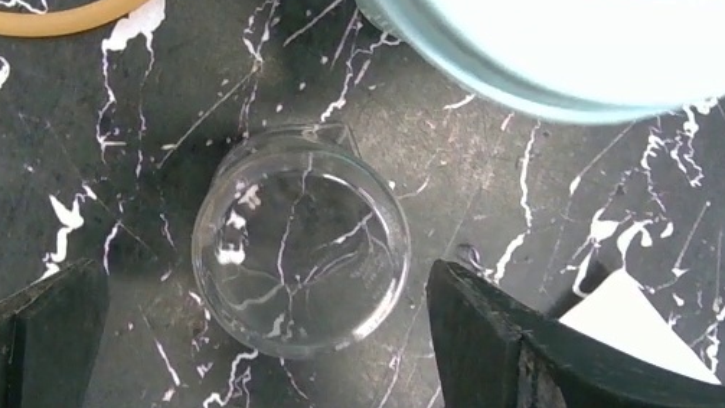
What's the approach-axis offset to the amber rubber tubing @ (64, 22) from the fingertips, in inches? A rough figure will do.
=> 4 in
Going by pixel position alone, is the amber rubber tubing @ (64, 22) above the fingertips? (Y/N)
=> Y
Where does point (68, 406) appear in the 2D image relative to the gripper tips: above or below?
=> below
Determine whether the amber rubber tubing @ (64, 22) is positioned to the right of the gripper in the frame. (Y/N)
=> N
